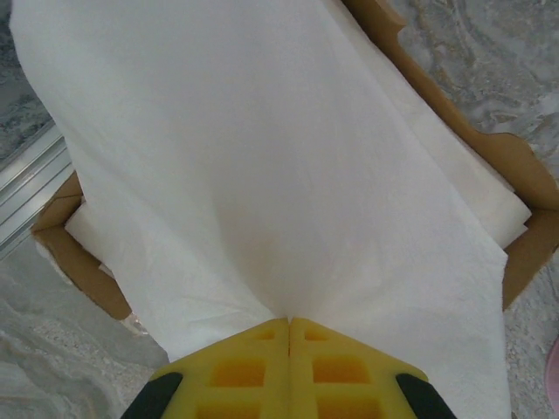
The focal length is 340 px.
When the surface at (31,347) and the surface at (286,102) are compared by distance to the camera, the closer is the surface at (286,102).
From the look of it, the surface at (49,81) is 150 mm from the camera.
As the crow flies, the surface at (460,92) to the surface at (31,347) is 335 mm.
The distance from the surface at (500,80) to the surface at (410,61) is 82 mm.
The surface at (410,61) is at a depth of 199 mm.
